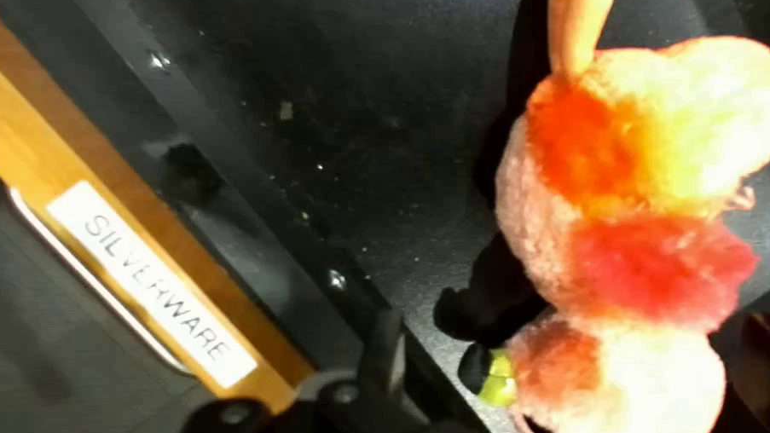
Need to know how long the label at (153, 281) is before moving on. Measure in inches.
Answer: 3 inches
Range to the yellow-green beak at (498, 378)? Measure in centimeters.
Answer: 26 centimeters
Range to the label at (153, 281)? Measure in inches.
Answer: 7 inches
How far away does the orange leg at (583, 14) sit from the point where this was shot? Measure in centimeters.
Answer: 20 centimeters
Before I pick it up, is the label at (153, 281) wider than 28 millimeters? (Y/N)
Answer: N
